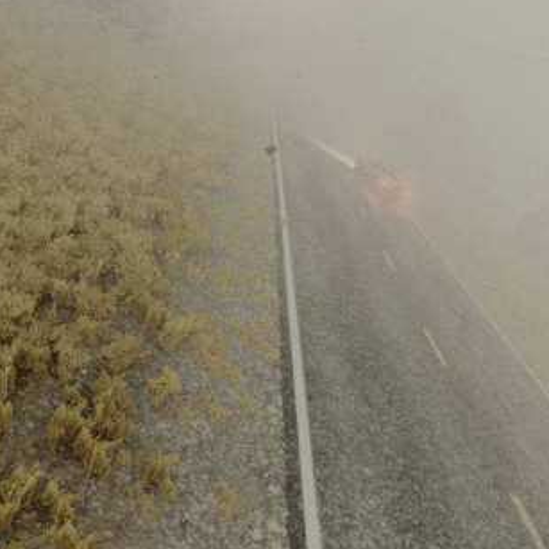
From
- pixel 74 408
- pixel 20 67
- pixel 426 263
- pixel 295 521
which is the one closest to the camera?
pixel 74 408

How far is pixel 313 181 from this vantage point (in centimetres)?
2288

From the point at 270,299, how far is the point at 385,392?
2795 mm

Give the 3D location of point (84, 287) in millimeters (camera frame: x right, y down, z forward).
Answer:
(-2714, 123, 8320)

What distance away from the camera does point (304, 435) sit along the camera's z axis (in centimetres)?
828

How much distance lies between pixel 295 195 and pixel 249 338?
1042 cm

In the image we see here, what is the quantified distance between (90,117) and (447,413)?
1151cm

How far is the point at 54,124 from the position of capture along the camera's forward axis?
14.2 m

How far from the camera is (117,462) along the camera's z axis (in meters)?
6.46

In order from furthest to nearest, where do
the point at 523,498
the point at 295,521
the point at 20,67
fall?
the point at 20,67, the point at 523,498, the point at 295,521

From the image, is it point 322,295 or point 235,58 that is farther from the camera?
point 235,58

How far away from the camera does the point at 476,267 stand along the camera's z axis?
25147mm

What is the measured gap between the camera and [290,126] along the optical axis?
34001mm

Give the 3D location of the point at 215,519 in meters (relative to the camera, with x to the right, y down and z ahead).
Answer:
(-0.62, 2.49, 6.52)

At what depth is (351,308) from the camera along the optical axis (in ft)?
42.5

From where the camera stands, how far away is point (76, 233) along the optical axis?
34.4 feet

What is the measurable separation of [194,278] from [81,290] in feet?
9.17

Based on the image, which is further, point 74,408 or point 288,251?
point 288,251

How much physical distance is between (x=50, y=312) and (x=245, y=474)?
3.42 m

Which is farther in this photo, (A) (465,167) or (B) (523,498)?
(A) (465,167)

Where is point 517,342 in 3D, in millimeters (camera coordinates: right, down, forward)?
(7470, 1928, 18242)

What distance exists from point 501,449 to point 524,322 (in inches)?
448
